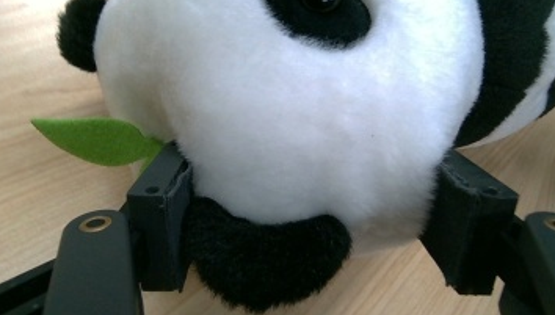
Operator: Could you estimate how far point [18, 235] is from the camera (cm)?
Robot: 12.0 centimetres
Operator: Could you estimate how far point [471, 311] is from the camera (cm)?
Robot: 16.4 centimetres
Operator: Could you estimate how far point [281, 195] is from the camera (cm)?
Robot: 9.3 centimetres
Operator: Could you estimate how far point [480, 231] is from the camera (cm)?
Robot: 7.2 centimetres
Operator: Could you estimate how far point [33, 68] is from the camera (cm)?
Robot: 15.7 centimetres
